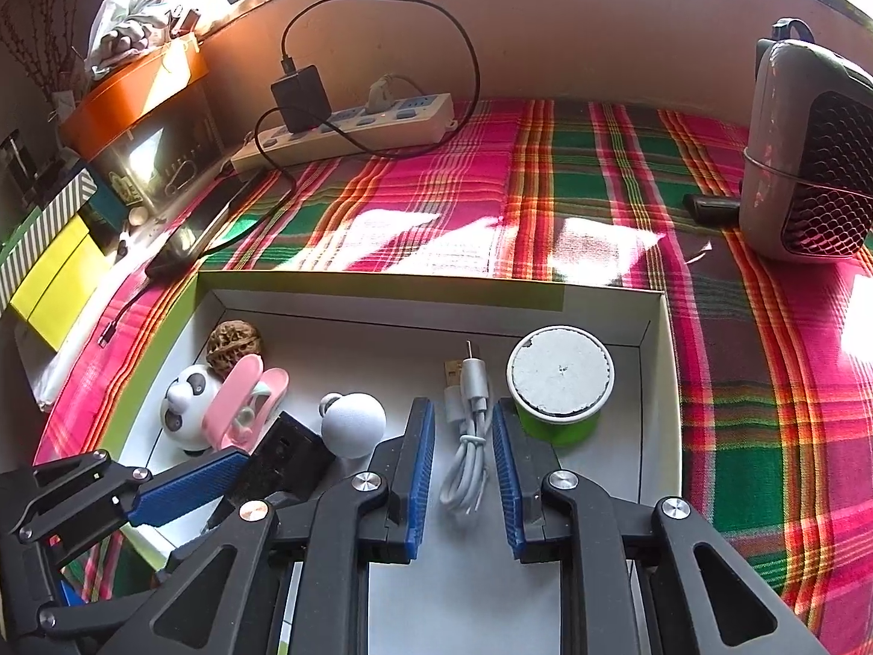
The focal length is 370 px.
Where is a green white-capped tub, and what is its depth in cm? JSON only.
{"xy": [560, 389], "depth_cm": 10.8}
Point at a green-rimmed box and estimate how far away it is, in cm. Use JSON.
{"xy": [664, 395], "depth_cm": 10.6}
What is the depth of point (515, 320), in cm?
15.0
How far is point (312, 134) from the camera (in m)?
0.323
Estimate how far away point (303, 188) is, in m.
0.296
